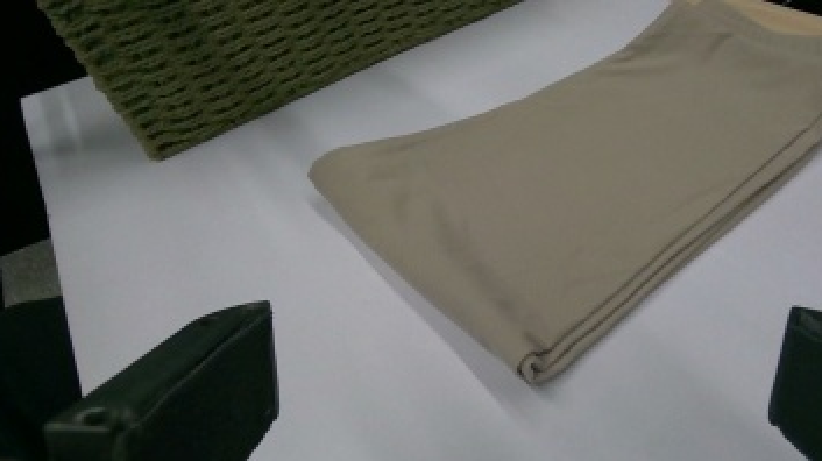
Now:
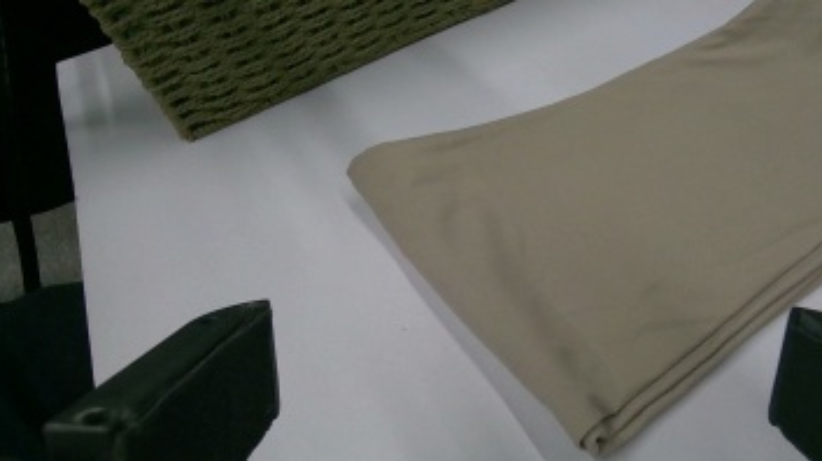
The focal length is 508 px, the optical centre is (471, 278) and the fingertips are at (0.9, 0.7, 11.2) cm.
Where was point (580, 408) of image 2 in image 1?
[517, 342]
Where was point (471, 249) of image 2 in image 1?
[421, 228]
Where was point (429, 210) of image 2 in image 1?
[383, 201]
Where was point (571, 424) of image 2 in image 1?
[509, 356]
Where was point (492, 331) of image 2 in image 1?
[441, 293]
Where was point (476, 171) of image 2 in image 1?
[423, 167]
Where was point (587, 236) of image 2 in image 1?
[522, 213]
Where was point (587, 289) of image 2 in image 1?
[523, 255]
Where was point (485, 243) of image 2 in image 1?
[433, 223]
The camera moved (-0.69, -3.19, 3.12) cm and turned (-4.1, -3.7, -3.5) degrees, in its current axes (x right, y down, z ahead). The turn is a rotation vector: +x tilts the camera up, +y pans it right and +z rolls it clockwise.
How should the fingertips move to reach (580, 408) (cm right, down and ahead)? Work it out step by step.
Same point in image 1: (517, 342)
Lens distortion: small
With the camera's turn undone = (517, 342) rotated by (4.1, 3.7, 3.5) degrees = (547, 309)
Parallax in y = 309 - 408 = -99 px
Pixels from centre = 309 - 278 = 31 px
Depth = (focal length · move down - pixels from centre · move ahead) / parallax = (508 · (-3.19) - 31 · 3.12) / (-99) = (-1620.52 - 96.72) / (-99) = -1717.24 / (-99) = 17.3 cm
Right of the camera = (x - centre x) · depth / focal length = (580 - 471) · 17.3 / 508 = 3.7 cm
Down from the camera = (y - centre y) · depth / focal length = (408 - 278) · 17.3 / 508 = 4.4 cm
From the fingertips = (right, down, depth) - fingertips = (3.7, 4.4, 17.3) - (0.9, 0.7, 11.2) = (2.8, 3.7, 6.1) cm
Would closing now pinch that exact spot? no
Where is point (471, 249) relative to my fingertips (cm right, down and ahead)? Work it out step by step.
Same point in image 1: (421, 228)
Lens distortion: small
With the camera's turn undone = (421, 228) rotated by (4.1, 3.7, 3.5) degrees = (458, 189)
Parallax in y = 189 - 249 = -60 px
Pixels from centre = 189 - 278 = -89 px
Depth = (focal length · move down - pixels from centre · move ahead) / parallax = (508 · (-3.19) - (-89) · 3.12) / (-60) = (-1620.52 - (-277.68)) / (-60) = -1342.84 / (-60) = 22.4 cm
Right of the camera = (x - centre x) · depth / focal length = (471 - 471) · 22.4 / 508 = 0.0 cm
Down from the camera = (y - centre y) · depth / focal length = (249 - 278) · 22.4 / 508 = -1.3 cm
From the fingertips = (right, down, depth) - fingertips = (0.0, -1.3, 22.4) - (0.9, 0.7, 11.2) = (-0.9, -2.0, 11.2) cm
Would closing now pinch that exact spot? no
